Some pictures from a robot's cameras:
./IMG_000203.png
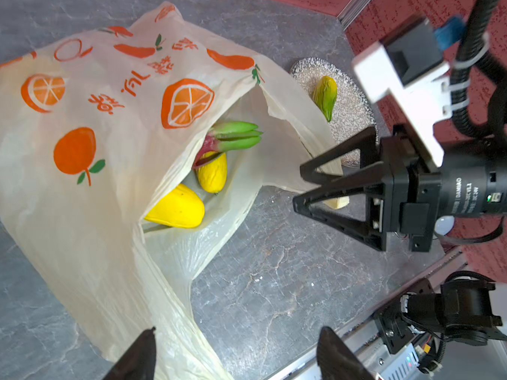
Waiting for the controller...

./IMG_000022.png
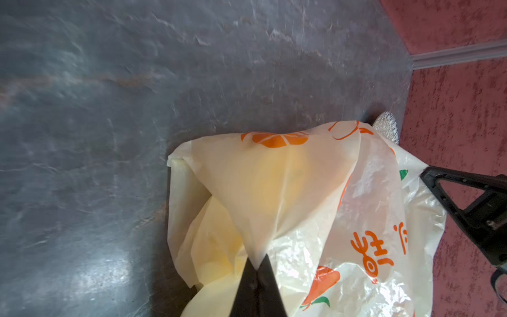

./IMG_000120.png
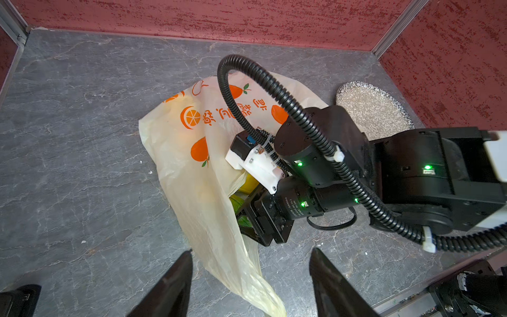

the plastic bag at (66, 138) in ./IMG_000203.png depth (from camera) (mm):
200
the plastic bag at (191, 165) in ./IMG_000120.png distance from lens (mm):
264
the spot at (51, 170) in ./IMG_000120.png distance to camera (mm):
311
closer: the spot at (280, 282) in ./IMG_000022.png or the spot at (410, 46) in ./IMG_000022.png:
spot at (280, 282) in ./IMG_000022.png
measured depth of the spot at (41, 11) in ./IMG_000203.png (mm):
355
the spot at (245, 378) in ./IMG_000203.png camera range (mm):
326
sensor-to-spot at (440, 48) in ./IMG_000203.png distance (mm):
167
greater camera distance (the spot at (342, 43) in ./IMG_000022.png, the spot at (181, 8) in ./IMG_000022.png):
spot at (342, 43) in ./IMG_000022.png
